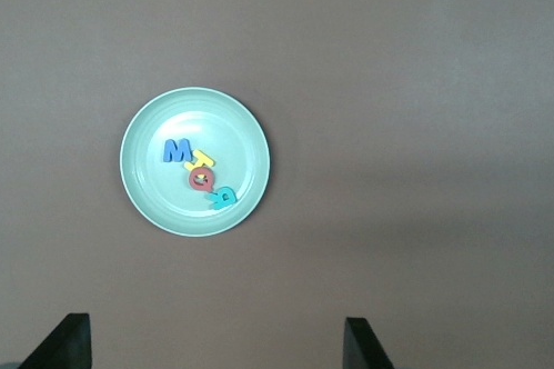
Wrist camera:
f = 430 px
- the mint plate located at column 153, row 206 L/R of the fingertips: left
- fingertip-to-teal letter located at column 224, row 196 distance: 430 mm
- the mint plate located at column 153, row 206 distance from lens: 592 mm
